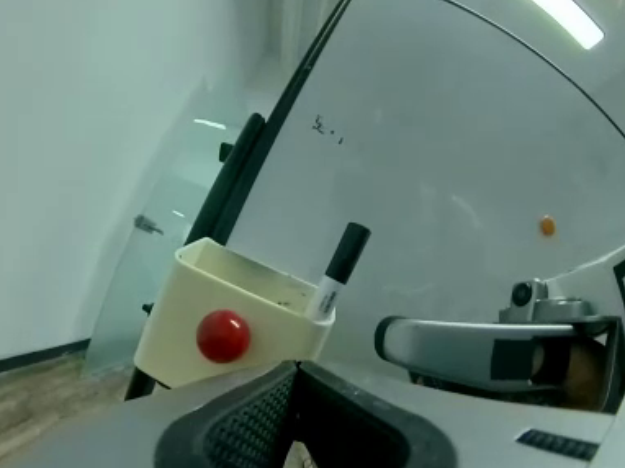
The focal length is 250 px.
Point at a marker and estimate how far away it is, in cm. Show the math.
Position in the image: (354, 238)
Endpoints: (313, 320), (360, 226)
Size in pixels = sqrt((360 - 313)**2 + (320 - 226)**2) = 105 px
True size ~ 7.2 cm
Distance from the camera = focal length * true size / size in pixels = 250 * 7.2 / 105 = 17.1 cm
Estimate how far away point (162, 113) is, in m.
1.55
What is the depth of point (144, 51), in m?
1.14
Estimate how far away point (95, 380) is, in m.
1.34
